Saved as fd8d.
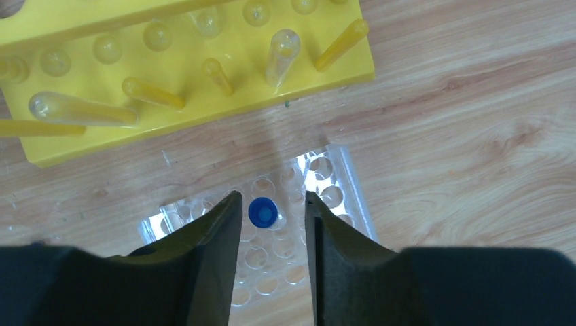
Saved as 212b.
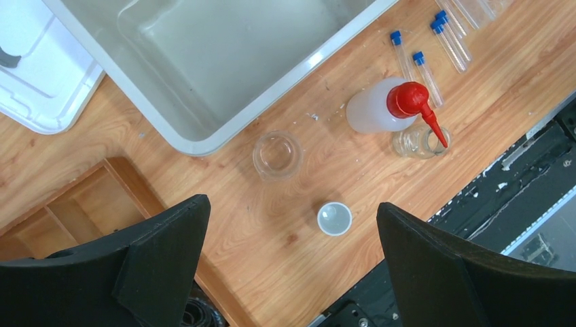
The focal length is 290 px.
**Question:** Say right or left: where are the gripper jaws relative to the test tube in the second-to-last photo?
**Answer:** right

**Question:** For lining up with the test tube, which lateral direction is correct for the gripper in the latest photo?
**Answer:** right

